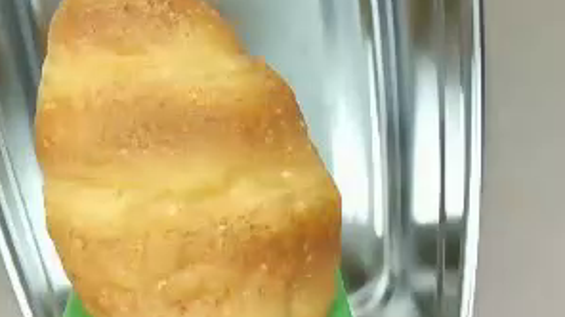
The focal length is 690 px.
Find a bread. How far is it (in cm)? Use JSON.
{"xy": [184, 184], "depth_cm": 10.5}
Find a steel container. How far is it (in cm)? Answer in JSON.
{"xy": [411, 12], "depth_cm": 18.9}
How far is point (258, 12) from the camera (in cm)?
21.2
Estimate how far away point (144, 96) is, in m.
0.106
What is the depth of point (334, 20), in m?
0.211
